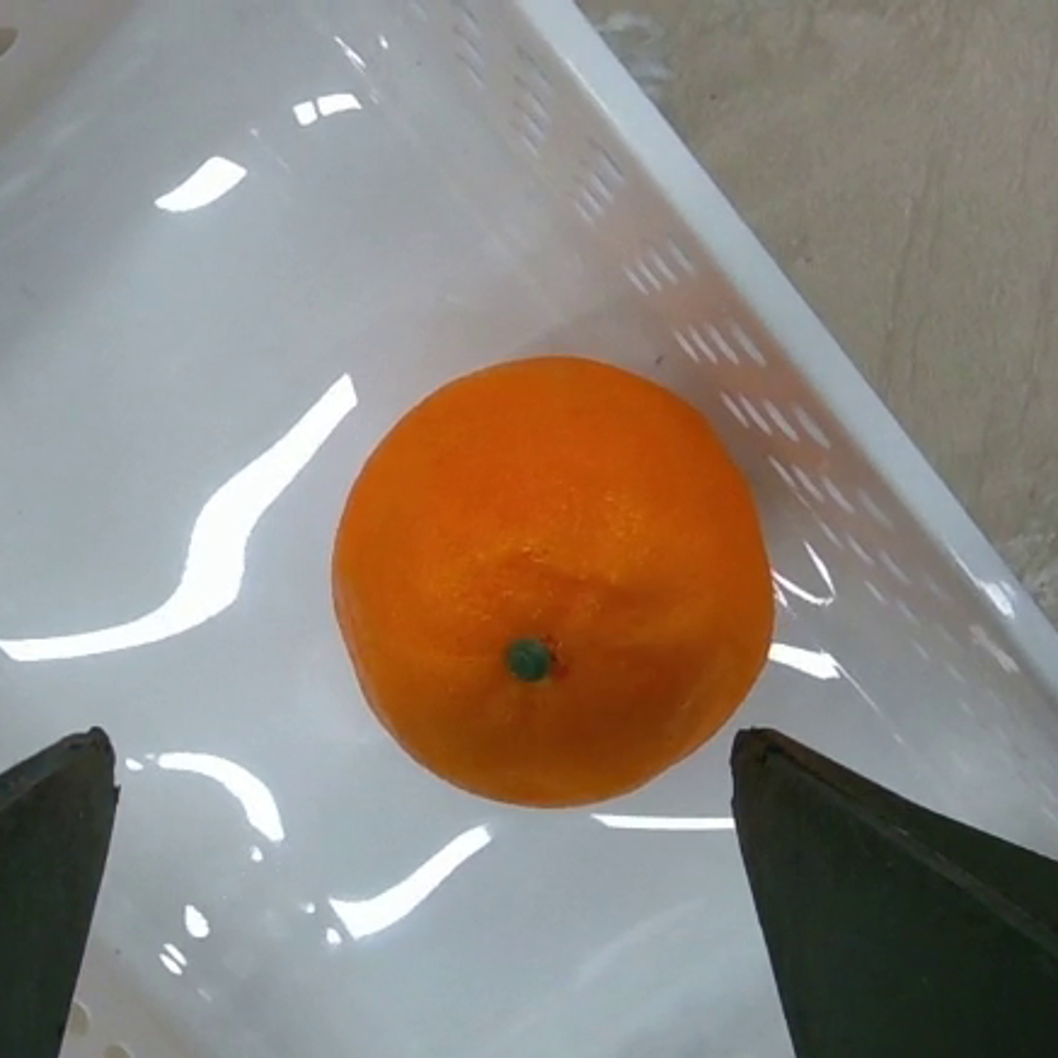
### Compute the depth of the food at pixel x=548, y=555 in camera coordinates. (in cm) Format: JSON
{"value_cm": 14.9}

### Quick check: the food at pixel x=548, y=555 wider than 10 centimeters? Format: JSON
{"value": false}

